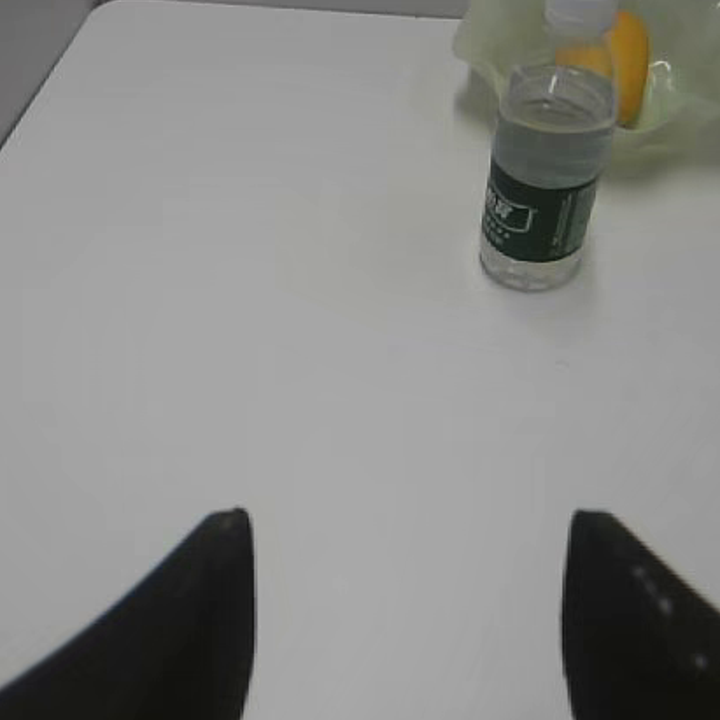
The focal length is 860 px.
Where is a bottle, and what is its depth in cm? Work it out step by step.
Pixel: (556, 120)
Endpoints: (499, 116), (610, 137)
Apparent size = √((610 − 499)² + (137 − 116)²) = 113 px
Actual size ≈ 5.5 cm
Distance = focal length × actual size ÷ apparent size = 860 × 5.5 ÷ 113 = 41.9 cm
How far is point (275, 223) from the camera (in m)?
0.522
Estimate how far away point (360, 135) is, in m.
0.584
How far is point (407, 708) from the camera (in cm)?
33.2
